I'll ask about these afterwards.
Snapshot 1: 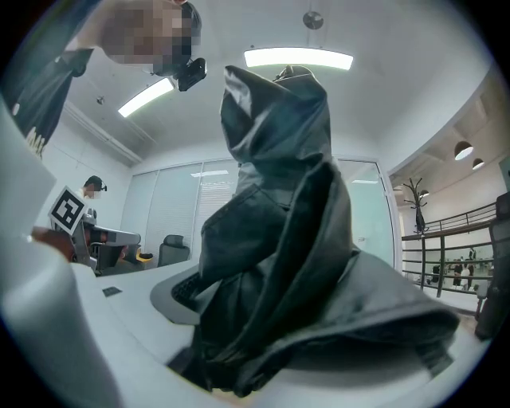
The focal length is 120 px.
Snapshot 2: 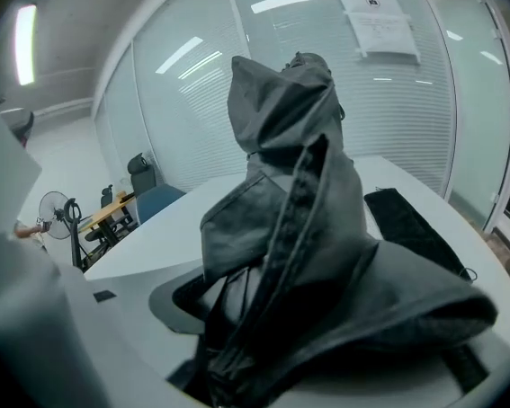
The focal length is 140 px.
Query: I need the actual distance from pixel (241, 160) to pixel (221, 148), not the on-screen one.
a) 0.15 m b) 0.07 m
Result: a
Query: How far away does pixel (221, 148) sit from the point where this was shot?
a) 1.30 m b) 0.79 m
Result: b
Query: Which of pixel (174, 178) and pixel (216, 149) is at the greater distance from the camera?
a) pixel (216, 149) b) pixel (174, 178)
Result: b
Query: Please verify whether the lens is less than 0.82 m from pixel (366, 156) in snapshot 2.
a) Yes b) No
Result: a
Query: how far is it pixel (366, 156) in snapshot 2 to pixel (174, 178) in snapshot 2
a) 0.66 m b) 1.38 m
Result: b
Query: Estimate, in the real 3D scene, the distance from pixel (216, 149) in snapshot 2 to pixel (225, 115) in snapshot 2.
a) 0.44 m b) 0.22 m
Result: b
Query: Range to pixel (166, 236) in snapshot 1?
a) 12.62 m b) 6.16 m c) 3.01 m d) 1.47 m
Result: d
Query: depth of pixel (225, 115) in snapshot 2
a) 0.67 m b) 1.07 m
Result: a
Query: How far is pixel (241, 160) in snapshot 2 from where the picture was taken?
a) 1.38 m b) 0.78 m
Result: b
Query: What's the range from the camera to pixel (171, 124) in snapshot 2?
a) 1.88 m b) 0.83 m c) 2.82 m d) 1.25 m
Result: b
